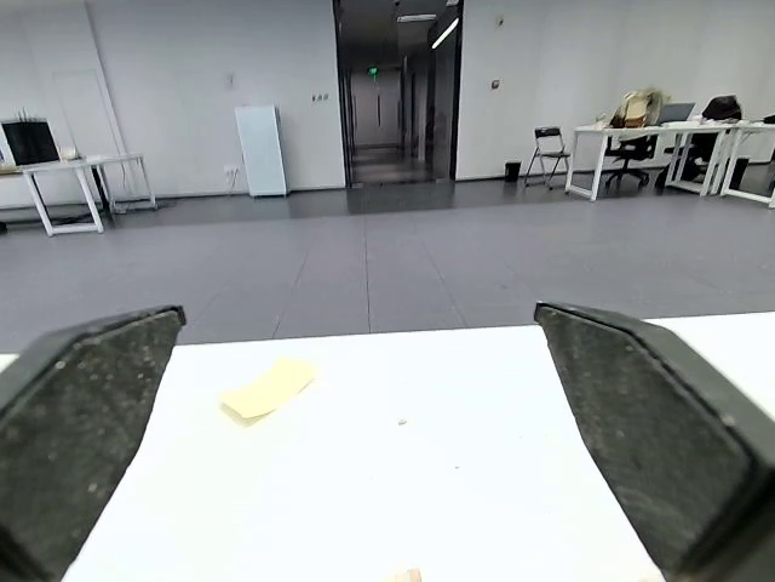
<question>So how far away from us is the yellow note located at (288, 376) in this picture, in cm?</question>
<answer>Around 36 centimeters</answer>
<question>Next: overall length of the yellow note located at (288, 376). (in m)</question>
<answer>Around 0.08 meters</answer>
